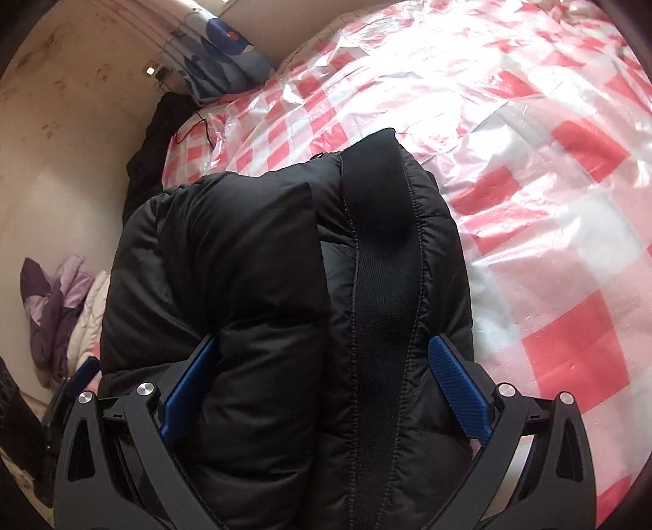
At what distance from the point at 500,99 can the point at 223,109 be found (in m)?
0.919

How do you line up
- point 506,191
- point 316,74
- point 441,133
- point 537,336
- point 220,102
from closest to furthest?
point 537,336 < point 506,191 < point 441,133 < point 316,74 < point 220,102

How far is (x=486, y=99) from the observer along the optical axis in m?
0.265

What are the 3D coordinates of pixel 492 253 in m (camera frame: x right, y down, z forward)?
(0.166, -0.012, 0.214)

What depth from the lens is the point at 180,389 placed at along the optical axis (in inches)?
2.74

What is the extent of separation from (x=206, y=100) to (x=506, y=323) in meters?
1.195

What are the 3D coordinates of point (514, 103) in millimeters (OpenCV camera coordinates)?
(275, -237, 233)

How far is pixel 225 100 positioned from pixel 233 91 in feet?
0.192

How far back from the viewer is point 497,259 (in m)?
0.209

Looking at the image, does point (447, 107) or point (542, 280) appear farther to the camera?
point (447, 107)

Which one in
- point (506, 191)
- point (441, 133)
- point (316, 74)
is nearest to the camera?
point (506, 191)

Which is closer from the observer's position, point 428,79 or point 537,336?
point 537,336

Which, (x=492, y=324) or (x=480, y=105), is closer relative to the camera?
(x=492, y=324)

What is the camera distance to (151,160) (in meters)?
0.771

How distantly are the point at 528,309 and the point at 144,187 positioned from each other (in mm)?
1140

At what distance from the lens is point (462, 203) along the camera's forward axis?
251 mm

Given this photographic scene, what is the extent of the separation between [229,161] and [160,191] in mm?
376

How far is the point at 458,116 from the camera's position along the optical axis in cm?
29.1

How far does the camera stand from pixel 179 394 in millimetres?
69

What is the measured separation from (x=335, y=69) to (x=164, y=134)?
0.755 metres

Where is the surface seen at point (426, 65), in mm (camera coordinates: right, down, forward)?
(202, -403, 363)

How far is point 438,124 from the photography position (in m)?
0.311

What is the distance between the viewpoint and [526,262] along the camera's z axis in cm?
18.9
